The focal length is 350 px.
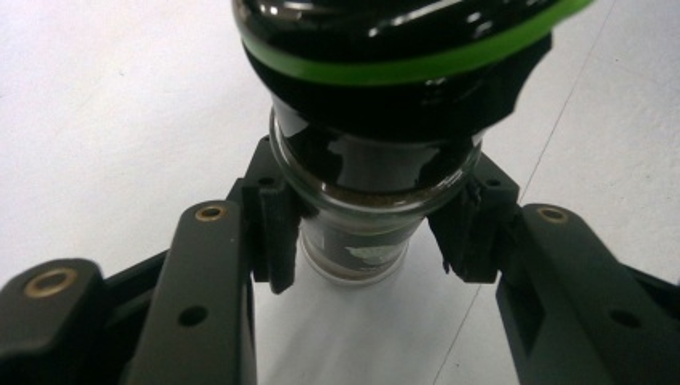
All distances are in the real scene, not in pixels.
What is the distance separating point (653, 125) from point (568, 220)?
0.165 meters

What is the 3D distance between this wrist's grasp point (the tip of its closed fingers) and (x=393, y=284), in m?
0.049

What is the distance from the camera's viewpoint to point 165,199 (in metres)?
0.146

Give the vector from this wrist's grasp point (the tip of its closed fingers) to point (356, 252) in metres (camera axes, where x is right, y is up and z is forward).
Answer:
(-0.001, -0.019, -0.024)

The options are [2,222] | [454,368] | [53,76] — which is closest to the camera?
[454,368]

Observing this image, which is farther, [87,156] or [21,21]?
[21,21]

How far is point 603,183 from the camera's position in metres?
0.152

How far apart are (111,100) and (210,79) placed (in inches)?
1.89

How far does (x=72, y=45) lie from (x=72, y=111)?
4.5cm

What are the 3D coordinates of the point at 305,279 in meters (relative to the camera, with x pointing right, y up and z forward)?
(-0.013, -0.033, 0.132)

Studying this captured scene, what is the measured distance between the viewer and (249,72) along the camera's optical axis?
177 millimetres

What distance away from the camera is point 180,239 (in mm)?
51

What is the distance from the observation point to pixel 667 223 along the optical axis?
0.474 feet

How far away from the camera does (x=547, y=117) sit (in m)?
0.167

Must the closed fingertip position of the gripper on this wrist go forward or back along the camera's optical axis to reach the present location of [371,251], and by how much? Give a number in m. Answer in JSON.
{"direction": "back", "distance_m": 0.025}

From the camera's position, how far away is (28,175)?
0.150 metres

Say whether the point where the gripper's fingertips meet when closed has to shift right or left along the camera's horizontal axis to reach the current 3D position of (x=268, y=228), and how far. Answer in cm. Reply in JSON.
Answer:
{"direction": "left", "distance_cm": 1.8}

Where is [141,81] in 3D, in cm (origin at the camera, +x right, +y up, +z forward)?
(-9.9, 5.6, 17.3)

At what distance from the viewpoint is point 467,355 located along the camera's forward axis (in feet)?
0.400

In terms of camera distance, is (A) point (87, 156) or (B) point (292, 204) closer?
(B) point (292, 204)

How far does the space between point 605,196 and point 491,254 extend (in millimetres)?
121

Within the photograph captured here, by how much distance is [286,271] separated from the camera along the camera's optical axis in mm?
71

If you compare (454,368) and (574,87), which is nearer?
(454,368)

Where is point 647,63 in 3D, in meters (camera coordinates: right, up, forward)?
(0.163, 0.069, 0.183)

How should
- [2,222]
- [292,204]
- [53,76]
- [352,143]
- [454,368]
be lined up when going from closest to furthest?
[352,143], [292,204], [454,368], [2,222], [53,76]
